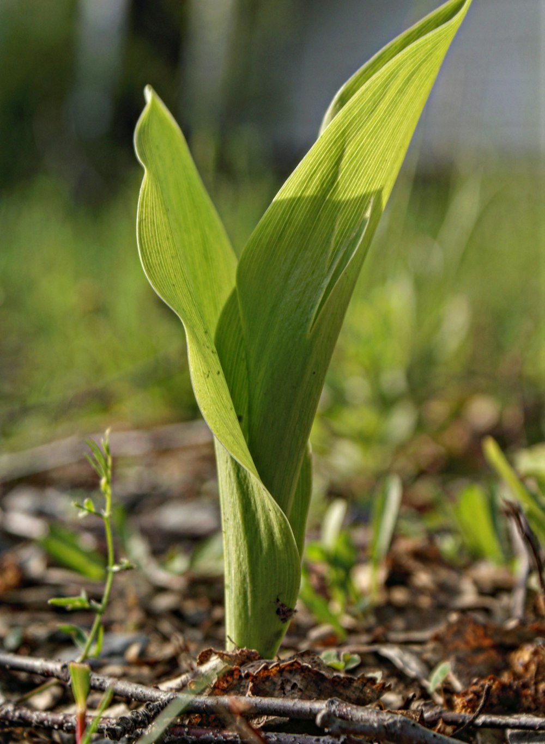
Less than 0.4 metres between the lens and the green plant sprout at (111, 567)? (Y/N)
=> Y.
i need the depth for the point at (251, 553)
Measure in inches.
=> Relative to the camera, the point at (251, 553) sits at a depth of 8.2 inches.
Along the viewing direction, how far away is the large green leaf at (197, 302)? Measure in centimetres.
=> Along the camera's viewing axis, the large green leaf at (197, 302) is 20.1 centimetres out.
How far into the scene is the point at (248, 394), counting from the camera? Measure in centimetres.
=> The distance from the camera to the point at (248, 394) is 21.3 centimetres.
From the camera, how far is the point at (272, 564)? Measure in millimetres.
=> The depth of the point at (272, 564) is 206 millimetres.
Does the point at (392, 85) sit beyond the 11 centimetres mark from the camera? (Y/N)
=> Y.
